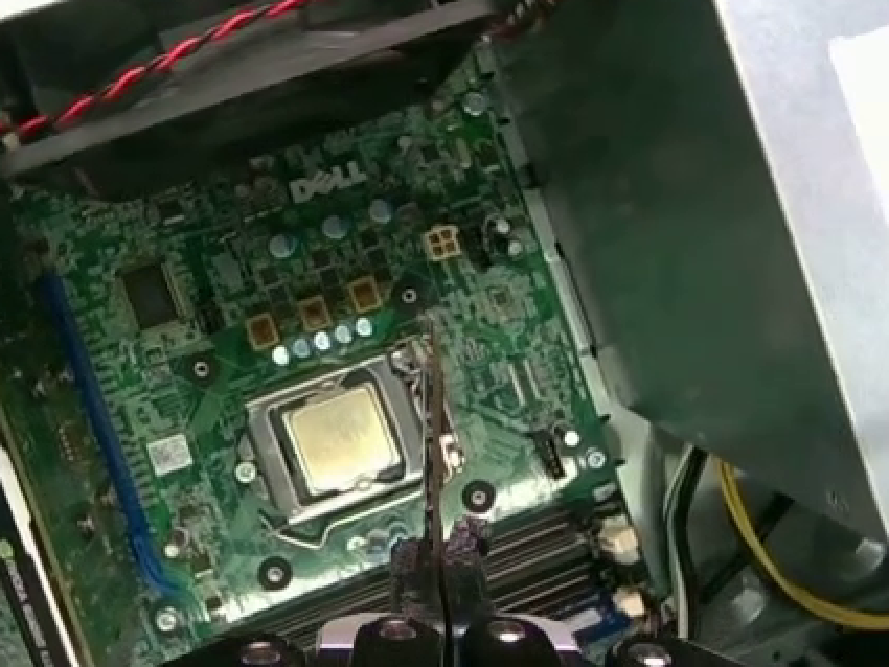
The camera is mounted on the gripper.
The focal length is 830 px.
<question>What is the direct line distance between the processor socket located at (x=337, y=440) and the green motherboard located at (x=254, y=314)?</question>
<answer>Just about 51 mm.</answer>
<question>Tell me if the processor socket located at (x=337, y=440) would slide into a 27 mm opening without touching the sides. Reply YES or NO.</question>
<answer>NO</answer>
